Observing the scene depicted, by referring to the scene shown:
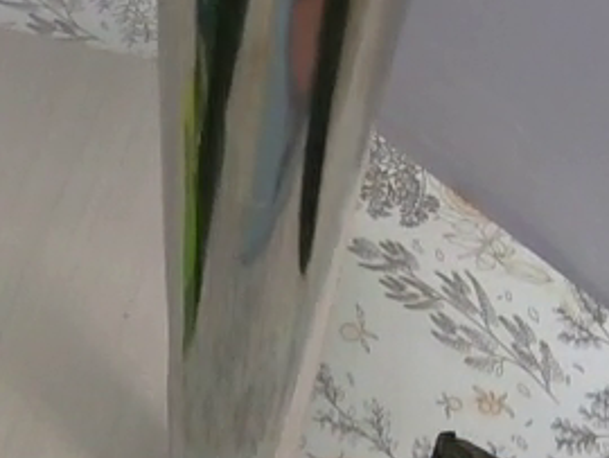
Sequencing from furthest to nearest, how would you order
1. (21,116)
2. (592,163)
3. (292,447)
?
(592,163) > (21,116) > (292,447)

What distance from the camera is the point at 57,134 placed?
341mm

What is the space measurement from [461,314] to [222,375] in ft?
0.791

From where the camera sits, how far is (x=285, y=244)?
135mm

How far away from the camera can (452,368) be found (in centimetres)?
37.8

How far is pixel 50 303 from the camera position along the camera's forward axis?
300 mm

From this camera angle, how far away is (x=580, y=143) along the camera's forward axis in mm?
376

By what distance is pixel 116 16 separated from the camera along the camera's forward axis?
465 mm

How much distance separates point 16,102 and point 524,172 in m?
0.217

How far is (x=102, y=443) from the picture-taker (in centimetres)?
27.4

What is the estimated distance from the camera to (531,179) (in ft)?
1.328

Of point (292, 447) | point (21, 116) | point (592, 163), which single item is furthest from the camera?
point (592, 163)

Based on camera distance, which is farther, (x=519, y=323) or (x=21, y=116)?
(x=519, y=323)

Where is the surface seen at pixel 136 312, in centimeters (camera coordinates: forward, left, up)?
(30.2, 5.8, -2.9)

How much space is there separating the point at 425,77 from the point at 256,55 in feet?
1.045

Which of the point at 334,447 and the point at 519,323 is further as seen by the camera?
the point at 519,323

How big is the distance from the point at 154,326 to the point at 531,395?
0.550 feet

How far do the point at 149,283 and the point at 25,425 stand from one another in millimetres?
66

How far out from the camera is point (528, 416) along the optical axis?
370 mm

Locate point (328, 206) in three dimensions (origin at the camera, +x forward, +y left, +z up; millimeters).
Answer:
(132, -3, 3)

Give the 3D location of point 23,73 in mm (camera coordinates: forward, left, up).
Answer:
(356, 113, 63)

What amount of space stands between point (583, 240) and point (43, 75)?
239mm
